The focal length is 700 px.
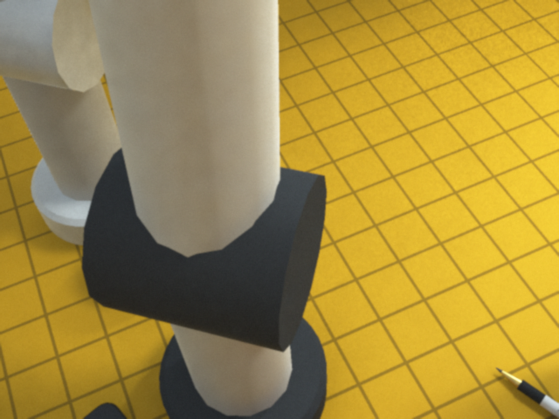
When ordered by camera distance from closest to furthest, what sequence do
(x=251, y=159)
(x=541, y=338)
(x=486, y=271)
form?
(x=251, y=159) < (x=541, y=338) < (x=486, y=271)

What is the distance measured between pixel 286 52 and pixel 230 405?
1.228 feet

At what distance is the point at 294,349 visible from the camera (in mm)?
456

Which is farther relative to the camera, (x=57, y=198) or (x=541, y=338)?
(x=57, y=198)

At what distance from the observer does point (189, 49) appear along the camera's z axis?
0.218 meters

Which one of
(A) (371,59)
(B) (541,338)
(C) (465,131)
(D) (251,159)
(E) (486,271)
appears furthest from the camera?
(A) (371,59)

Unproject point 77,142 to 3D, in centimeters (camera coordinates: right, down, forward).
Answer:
(-14.1, -4.6, 48.6)

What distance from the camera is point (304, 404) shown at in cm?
43.4

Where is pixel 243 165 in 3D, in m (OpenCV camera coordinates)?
(-0.014, -0.016, 0.261)

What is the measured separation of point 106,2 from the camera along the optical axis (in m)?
0.214

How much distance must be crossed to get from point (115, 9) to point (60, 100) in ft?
0.844

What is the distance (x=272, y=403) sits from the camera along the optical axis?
1.424 ft

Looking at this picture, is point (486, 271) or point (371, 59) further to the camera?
point (371, 59)

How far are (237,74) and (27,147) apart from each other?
442 mm

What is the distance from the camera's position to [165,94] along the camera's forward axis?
231 mm

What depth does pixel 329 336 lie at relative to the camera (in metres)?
0.499

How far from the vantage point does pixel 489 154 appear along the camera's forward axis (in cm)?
58.9

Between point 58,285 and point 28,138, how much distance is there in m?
0.162

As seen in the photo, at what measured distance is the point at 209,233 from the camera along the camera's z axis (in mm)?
280

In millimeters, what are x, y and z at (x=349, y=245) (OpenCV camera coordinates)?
(55, 28, 543)

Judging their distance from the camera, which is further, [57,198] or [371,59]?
[371,59]

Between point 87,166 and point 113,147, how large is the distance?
0.081 ft

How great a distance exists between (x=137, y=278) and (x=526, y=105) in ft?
1.453
